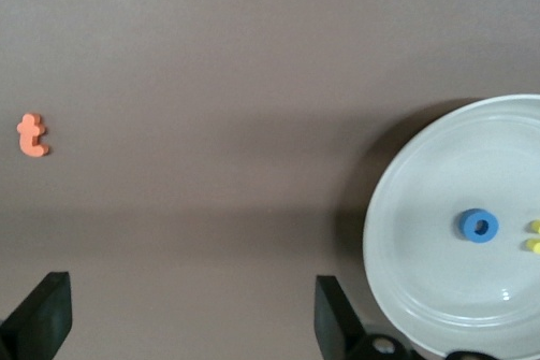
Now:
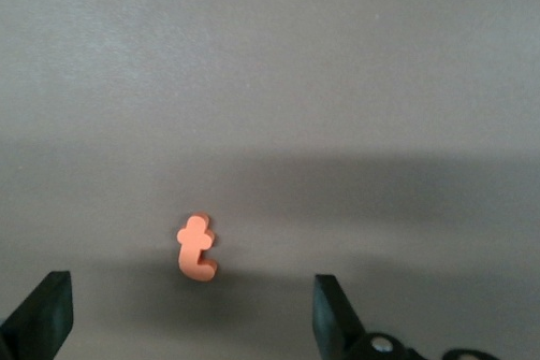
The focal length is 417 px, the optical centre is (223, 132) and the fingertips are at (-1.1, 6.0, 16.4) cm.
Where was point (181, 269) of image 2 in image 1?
[21, 149]
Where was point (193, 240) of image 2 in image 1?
[28, 130]
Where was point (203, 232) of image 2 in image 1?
[34, 125]
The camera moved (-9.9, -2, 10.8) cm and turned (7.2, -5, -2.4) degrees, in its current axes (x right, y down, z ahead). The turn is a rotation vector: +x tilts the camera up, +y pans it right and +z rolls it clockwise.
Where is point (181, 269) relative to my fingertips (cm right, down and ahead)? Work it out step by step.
Same point in image 1: (21, 149)
Lens distortion: small
With the camera's turn undone = (21, 149) rotated by (-7.2, 5, 2.4) degrees = (61, 193)
Shift in x = 61 - 181 = -120 px
Pixels from centre = 61 - 223 = -162 px
Depth = (focal length × move right - pixels from centre × move ahead) / shift = (417 × (-9.9) - (-162) × 10.8) / (-120) = (-4128.3 - (-1749.6)) / (-120) = -2378.7 / (-120) = 19.8 cm
Right of the camera = (x - centre x) × depth / focal length = (181 - 223) × 19.8 / 417 = -2.0 cm
Down from the camera = (y - centre y) × depth / focal length = (269 - 132) × 19.8 / 417 = 6.5 cm
From the fingertips = (right, down, depth) - fingertips = (-2.0, 6.5, 19.8) - (-1.1, 6.0, 16.4) = (-0.9, 0.5, 3.4) cm
Between the fingers? no
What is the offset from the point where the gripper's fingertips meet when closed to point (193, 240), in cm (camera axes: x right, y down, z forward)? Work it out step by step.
Same point in image 1: (28, 130)
Lens distortion: small
With the camera's turn undone = (28, 130) rotated by (-7.2, 5, 2.4) degrees = (69, 175)
Shift in x = 69 - 193 = -124 px
Pixels from centre = 69 - 223 = -154 px
Depth = (focal length × move right - pixels from centre × move ahead) / shift = (417 × (-9.9) - (-154) × 10.8) / (-124) = (-4128.3 - (-1663.2)) / (-124) = -2465.1 / (-124) = 19.9 cm
Right of the camera = (x - centre x) × depth / focal length = (193 - 223) × 19.9 / 417 = -1.4 cm
Down from the camera = (y - centre y) × depth / focal length = (240 - 132) × 19.9 / 417 = 5.2 cm
From the fingertips = (right, down, depth) - fingertips = (-1.4, 5.2, 19.9) - (-1.1, 6.0, 16.4) = (-0.3, -0.8, 3.5) cm
Between the fingers? no
